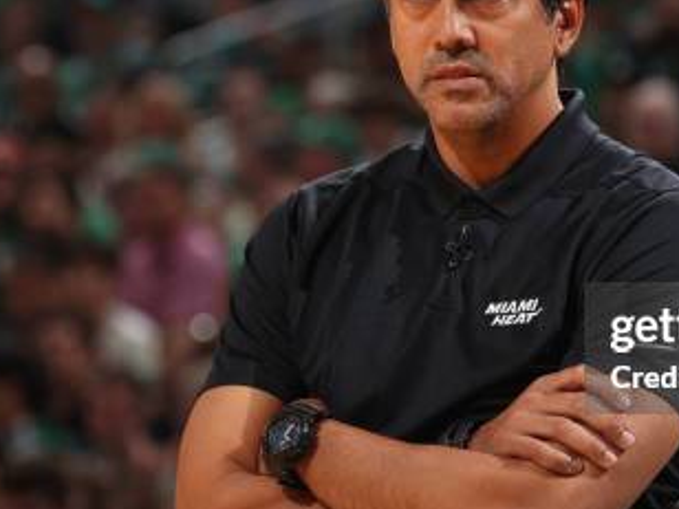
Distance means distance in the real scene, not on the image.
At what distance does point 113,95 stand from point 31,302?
13.2 feet

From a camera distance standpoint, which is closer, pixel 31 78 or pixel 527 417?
pixel 527 417

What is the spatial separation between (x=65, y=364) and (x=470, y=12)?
10.4m

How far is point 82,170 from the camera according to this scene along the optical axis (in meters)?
19.8

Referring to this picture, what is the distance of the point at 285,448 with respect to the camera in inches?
217

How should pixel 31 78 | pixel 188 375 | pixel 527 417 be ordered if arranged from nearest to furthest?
1. pixel 527 417
2. pixel 188 375
3. pixel 31 78

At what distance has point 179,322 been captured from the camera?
16.9 m

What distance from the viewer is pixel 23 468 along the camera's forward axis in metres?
13.9

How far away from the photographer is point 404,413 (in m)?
5.49

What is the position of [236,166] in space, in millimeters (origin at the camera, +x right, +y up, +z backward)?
(-419, 360, -19109)

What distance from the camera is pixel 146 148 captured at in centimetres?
1874

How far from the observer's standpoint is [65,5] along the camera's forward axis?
24.1 metres

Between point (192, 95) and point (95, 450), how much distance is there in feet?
24.4

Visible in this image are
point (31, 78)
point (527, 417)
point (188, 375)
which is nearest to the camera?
point (527, 417)

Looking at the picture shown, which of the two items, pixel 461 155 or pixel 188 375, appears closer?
pixel 461 155

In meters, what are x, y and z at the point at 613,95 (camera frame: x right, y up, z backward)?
(1.08, 0.62, -18.36)

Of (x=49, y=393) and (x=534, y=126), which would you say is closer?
(x=534, y=126)

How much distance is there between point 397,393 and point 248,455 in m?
0.34

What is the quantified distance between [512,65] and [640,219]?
0.83 ft

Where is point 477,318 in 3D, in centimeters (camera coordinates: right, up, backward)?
(16, -7, -546)

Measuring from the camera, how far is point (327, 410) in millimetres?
5614

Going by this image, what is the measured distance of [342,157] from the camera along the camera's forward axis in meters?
17.8

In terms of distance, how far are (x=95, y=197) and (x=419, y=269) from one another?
1396 cm
